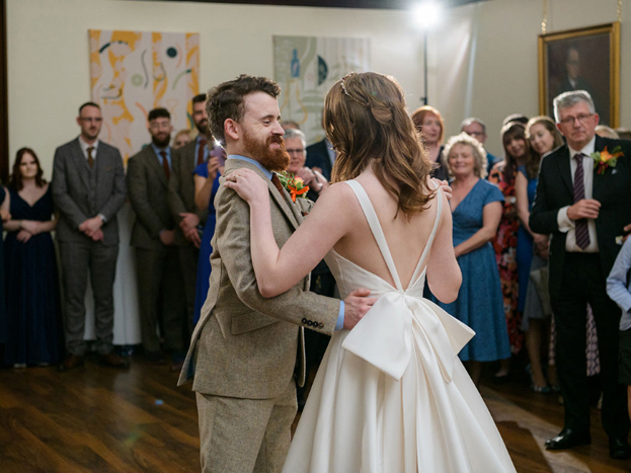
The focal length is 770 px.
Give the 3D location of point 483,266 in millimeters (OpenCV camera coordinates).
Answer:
(1088, 197, 4969)

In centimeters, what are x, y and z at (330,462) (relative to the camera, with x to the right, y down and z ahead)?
(4, 57, 194)

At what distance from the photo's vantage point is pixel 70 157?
6284 millimetres

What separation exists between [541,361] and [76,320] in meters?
3.66

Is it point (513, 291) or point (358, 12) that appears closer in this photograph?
point (513, 291)

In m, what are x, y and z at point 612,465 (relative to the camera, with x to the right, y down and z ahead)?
(1.44, 1.11, 3.72)

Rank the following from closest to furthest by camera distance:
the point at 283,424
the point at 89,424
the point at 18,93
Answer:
the point at 283,424
the point at 89,424
the point at 18,93

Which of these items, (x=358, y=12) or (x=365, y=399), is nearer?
(x=365, y=399)

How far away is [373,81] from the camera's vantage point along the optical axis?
77.2 inches

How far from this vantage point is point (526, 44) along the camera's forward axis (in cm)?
714

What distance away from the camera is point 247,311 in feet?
6.89

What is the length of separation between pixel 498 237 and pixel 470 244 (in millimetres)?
743

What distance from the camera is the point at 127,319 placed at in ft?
21.8

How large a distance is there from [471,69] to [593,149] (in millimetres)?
3936

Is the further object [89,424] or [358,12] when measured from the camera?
[358,12]

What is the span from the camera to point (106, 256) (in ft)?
20.9

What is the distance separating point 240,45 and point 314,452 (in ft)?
19.7

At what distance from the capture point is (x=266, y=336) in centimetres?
214

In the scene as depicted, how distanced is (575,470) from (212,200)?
2780mm

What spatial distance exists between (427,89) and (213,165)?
3513mm

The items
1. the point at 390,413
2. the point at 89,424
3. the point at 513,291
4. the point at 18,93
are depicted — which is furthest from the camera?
the point at 18,93

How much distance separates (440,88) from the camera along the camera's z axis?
8066mm

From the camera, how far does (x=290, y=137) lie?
480 centimetres
